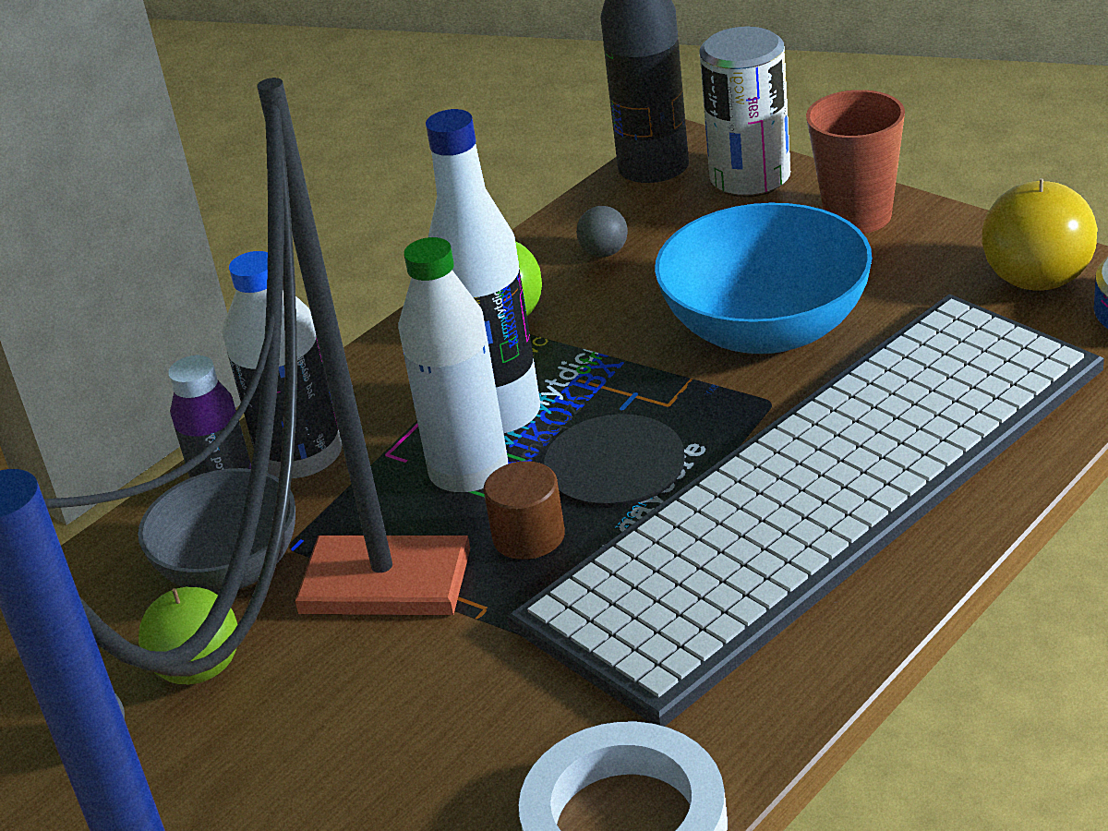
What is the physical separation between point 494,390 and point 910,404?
278mm

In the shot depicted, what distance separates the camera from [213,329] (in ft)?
9.551

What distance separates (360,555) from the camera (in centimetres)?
122.2

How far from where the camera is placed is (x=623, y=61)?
151.5 centimetres

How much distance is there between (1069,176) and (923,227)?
189.4cm

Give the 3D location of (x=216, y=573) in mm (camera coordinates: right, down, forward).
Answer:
(-210, 98, 1188)

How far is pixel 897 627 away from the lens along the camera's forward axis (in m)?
1.135

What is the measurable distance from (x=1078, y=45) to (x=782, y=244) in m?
2.326

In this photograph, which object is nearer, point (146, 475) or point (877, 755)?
point (877, 755)

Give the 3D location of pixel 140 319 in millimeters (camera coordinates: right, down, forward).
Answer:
(-604, -141, 2794)

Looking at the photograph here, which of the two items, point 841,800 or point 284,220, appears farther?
point 841,800

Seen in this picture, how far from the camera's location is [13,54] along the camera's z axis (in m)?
2.481

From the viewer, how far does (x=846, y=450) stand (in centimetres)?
124.5

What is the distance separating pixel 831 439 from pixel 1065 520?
15.8 cm

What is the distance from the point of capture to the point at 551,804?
103.1 centimetres

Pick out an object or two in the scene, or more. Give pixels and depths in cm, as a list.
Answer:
- bottle (312, 384): 128.6 cm
- bowl (764, 275): 142.9 cm

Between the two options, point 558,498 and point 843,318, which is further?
point 843,318

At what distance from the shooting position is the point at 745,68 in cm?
146.7
